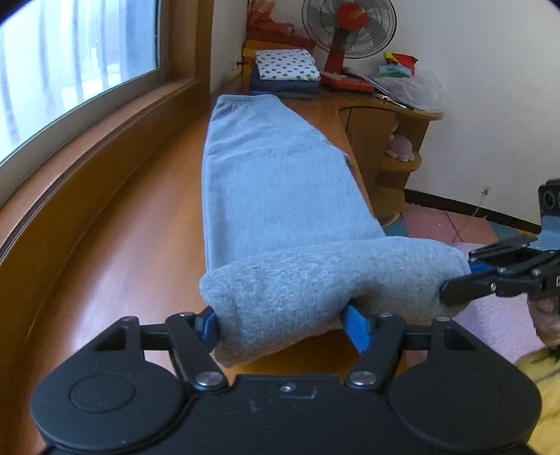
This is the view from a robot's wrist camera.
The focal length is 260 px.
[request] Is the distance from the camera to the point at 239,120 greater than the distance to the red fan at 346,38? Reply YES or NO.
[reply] NO
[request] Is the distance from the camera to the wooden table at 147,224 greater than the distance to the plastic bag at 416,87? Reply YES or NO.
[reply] NO
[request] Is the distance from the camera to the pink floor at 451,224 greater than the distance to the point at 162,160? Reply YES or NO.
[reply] YES
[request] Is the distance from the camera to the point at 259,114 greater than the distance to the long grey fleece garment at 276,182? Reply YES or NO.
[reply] YES
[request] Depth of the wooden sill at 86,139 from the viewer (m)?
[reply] approx. 0.309 m
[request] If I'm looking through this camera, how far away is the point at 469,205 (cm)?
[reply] approx. 184.5 cm
